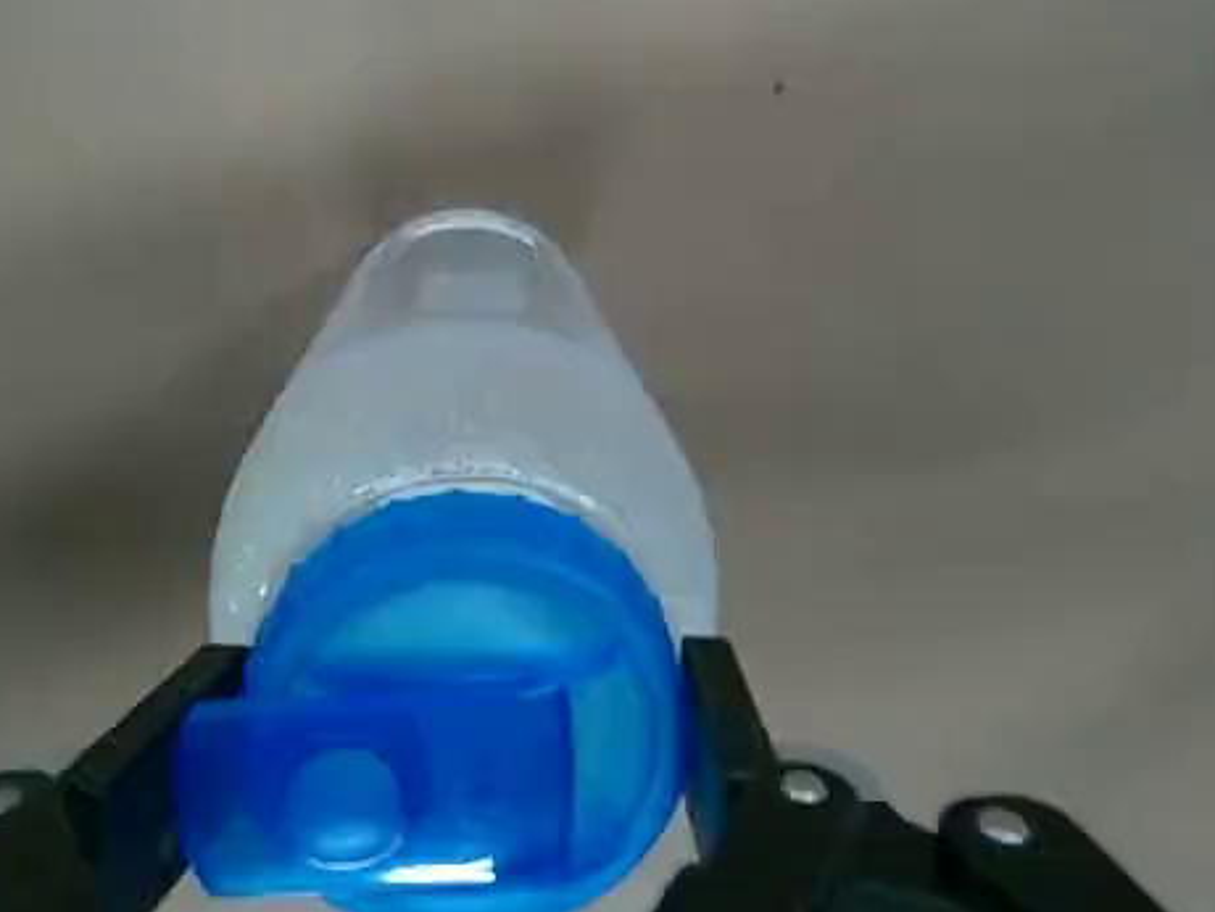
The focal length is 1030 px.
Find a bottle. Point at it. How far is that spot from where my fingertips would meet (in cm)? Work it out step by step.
Where the fingertips would meet: pixel (467, 673), depth ≈ 15.6 cm
Bottle: pixel (467, 552), depth ≈ 13.6 cm
Forward = object depth - fingertip depth = 13.6 - 15.6 = -2.0 cm
Right of the fingertips ≈ 0.1 cm
Down from the fingertips ≈ -2.3 cm
Total distance = √(forward² + right² + down²) = √((-2.0)² + 0.1² + (-2.3)²) = 3.0 cm
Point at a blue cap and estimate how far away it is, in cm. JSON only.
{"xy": [444, 755], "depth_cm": 13.0}
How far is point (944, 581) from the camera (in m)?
0.446
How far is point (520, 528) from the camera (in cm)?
13.9
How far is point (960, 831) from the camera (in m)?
0.096
